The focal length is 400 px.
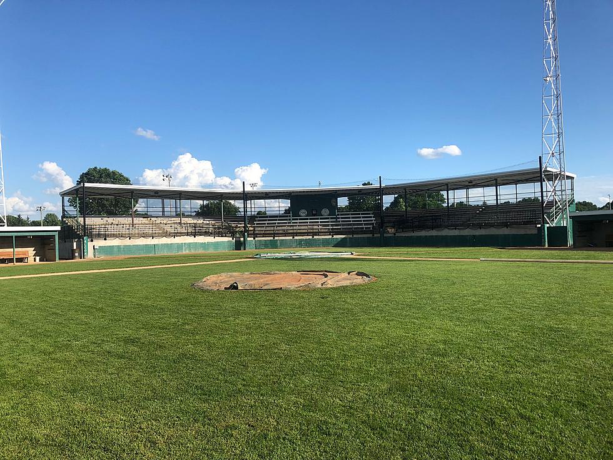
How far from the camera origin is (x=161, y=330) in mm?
6949

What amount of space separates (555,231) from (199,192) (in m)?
37.8

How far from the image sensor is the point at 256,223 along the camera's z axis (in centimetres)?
5616

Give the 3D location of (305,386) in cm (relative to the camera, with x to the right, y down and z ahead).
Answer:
(-1, 171, 436)

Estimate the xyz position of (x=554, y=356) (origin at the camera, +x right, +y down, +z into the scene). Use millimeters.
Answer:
(3227, 1644, 5180)

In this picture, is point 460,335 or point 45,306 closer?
point 460,335

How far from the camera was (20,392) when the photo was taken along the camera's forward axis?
4414 mm

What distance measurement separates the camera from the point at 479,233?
4034cm

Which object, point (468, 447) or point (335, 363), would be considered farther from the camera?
point (335, 363)

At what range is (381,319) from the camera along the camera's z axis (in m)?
7.43

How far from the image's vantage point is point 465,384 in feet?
14.2

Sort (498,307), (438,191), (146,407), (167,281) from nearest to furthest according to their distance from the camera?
(146,407) < (498,307) < (167,281) < (438,191)

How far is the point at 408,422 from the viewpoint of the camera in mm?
3545

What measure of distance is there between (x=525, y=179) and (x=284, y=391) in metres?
49.0

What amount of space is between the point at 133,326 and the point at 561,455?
21.9ft

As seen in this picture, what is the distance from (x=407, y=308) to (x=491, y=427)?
16.5ft

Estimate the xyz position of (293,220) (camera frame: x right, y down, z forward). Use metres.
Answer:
(-1.90, -1.33, 56.28)

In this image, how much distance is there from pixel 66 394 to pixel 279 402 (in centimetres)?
237

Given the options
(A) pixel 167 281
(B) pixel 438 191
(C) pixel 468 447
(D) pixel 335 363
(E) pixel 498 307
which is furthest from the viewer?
(B) pixel 438 191

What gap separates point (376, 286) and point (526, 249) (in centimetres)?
2507

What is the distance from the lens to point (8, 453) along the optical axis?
3.26 meters

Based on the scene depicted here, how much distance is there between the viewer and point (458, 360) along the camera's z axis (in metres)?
5.09
